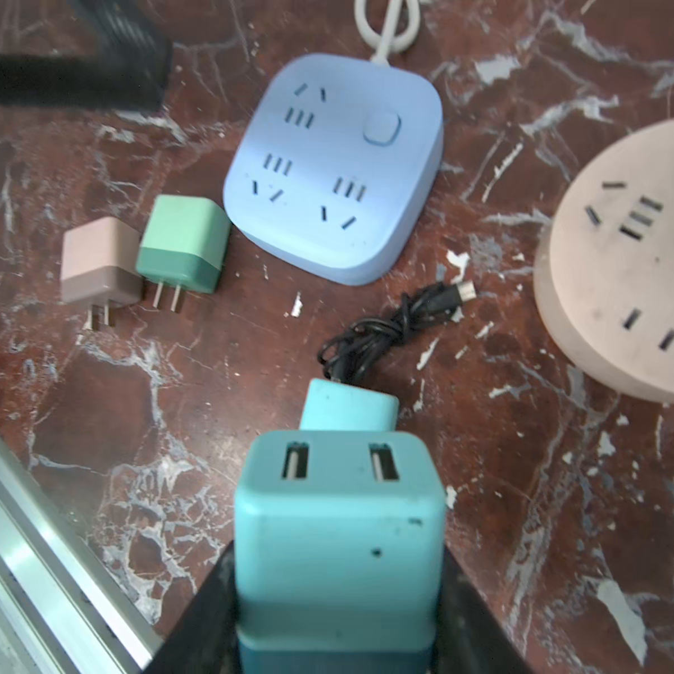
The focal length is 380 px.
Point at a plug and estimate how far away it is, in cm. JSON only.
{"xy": [185, 237], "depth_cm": 20.8}
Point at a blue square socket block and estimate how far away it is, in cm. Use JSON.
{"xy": [339, 495], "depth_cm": 6.9}
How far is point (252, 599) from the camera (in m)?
0.070
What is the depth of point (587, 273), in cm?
14.6
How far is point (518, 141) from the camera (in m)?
0.191
